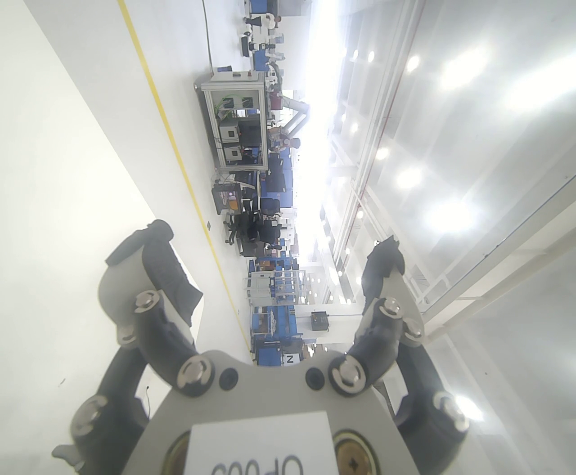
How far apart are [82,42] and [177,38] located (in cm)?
148.8

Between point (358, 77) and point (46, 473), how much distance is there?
24.048ft

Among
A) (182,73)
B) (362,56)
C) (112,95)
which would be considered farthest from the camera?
(362,56)

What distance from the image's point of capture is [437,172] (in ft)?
13.02

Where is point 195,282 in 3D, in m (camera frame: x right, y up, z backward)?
(-0.985, -0.560, -2.425)

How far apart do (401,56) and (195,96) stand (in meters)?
4.64

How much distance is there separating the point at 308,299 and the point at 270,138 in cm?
570.0

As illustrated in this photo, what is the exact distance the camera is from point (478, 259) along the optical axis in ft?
11.39

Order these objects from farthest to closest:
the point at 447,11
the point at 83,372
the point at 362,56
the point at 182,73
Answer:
the point at 362,56 > the point at 447,11 > the point at 182,73 > the point at 83,372

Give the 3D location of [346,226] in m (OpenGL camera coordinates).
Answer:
(2.454, 0.320, -7.087)

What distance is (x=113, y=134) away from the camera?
4.229 feet

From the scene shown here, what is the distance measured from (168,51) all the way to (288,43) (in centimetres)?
410.6

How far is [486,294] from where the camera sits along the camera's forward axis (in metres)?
3.74

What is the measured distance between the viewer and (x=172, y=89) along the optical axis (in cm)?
202.4

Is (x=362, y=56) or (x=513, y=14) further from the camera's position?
(x=362, y=56)

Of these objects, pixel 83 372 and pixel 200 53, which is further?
pixel 200 53

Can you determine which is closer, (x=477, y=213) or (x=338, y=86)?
(x=477, y=213)

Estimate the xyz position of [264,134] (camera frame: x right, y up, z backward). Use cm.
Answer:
(-19.1, 160.4, -316.2)

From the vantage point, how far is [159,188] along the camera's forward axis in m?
1.76

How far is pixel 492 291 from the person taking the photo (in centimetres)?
362.3

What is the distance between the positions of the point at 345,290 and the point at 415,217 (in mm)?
3885

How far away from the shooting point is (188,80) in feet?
7.87

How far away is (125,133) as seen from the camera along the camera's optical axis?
1.39 metres
